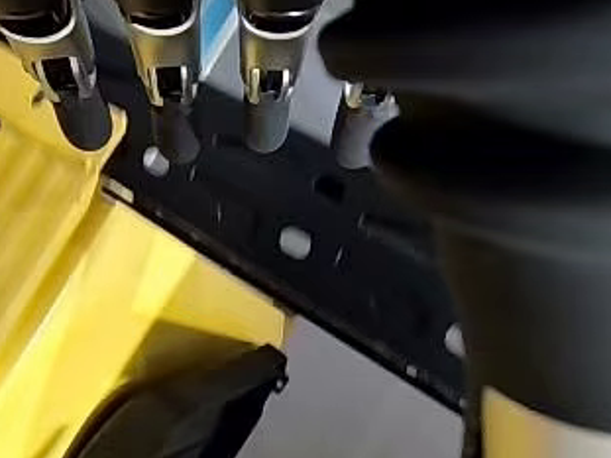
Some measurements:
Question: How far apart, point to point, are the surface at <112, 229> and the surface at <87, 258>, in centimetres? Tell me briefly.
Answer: The surface at <112, 229> and the surface at <87, 258> are 1.5 cm apart.

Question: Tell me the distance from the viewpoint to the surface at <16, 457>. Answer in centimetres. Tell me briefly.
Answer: The surface at <16, 457> lies at roughly 22.9 cm from the camera.

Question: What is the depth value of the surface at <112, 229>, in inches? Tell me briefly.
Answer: The z-distance from the camera to the surface at <112, 229> is 8.5 in.

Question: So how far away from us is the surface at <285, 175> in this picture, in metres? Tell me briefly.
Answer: The surface at <285, 175> lies at roughly 0.195 m from the camera.

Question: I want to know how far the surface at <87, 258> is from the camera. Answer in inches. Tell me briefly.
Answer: The distance between the lens and the surface at <87, 258> is 8.2 in.

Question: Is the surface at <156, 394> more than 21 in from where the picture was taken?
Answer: No.

